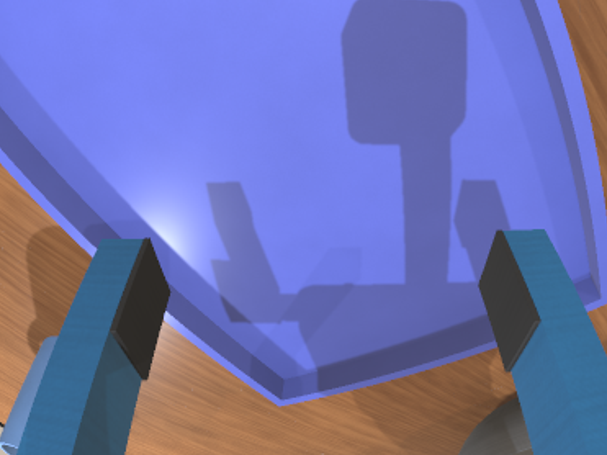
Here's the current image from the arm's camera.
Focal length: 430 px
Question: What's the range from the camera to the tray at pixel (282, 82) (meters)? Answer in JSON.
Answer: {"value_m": 0.14}

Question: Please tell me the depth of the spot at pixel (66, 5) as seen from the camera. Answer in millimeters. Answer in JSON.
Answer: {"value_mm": 124}

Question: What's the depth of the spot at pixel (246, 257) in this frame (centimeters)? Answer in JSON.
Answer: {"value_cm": 20}

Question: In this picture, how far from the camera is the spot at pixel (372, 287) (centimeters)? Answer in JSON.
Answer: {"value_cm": 20}

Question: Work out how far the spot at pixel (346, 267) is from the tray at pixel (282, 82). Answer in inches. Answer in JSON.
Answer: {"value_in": 4}

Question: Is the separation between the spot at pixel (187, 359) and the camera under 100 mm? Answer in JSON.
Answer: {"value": false}

